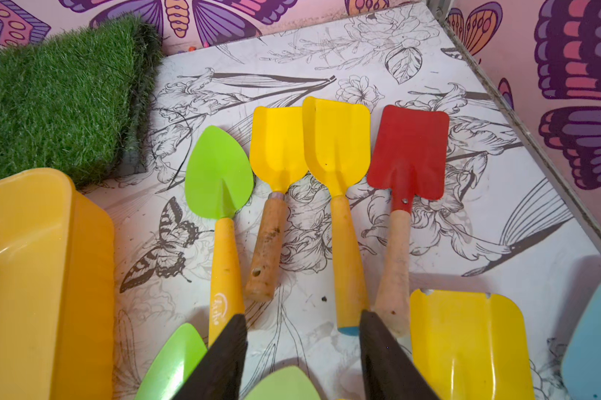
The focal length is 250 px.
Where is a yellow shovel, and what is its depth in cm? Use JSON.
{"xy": [335, 122], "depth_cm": 26.0}
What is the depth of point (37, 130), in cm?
29.8
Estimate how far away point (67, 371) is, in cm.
15.2
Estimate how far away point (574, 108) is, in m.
0.242
